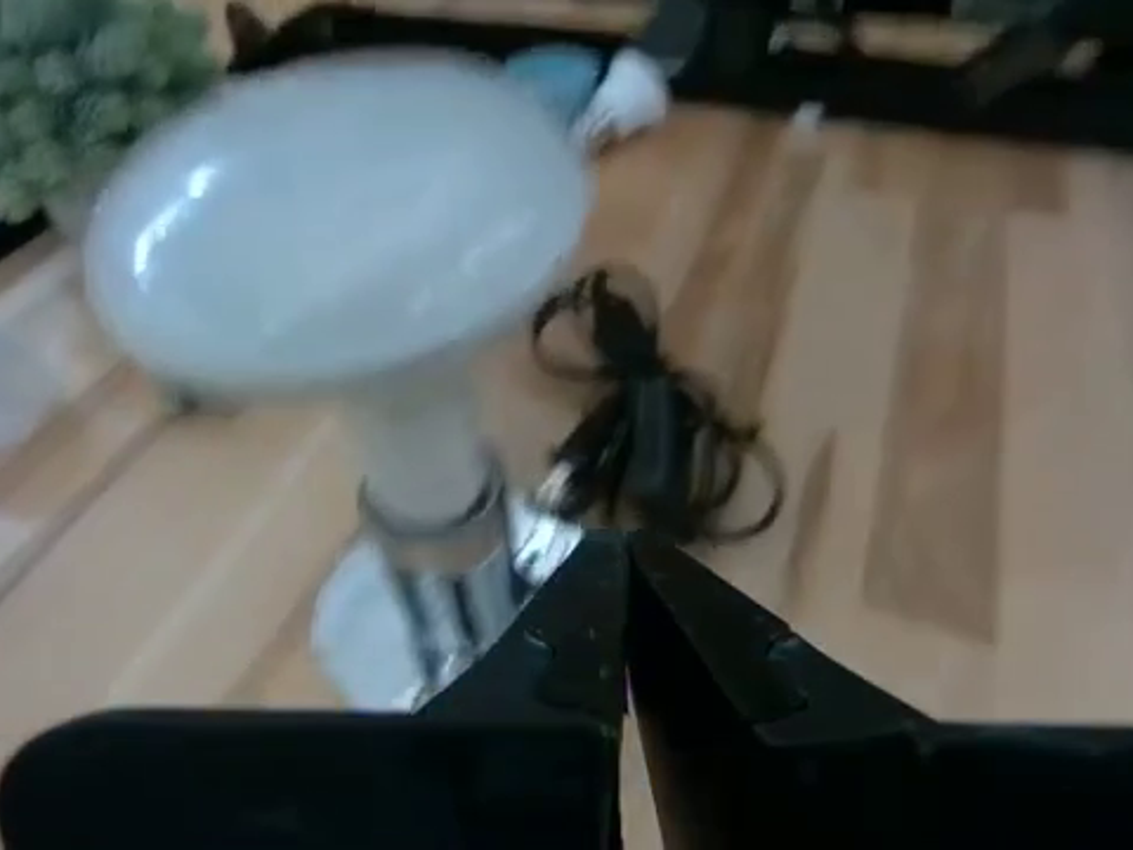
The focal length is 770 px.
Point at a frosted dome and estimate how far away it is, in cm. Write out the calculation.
Position in the image: (338, 223)
Endpoints: (91, 290), (574, 150)
Size in the image = sqrt((574 - 91)^2 + (290 - 150)^2) = 503 px
True size: about 9.6 cm
Depth = focal length * true size / size in the image = 770 * 9.6 / 503 = 14.7 cm
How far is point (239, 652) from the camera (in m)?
0.263
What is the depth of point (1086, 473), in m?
0.291
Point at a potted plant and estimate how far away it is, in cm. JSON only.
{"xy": [48, 74], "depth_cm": 35.0}
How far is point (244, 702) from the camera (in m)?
0.251
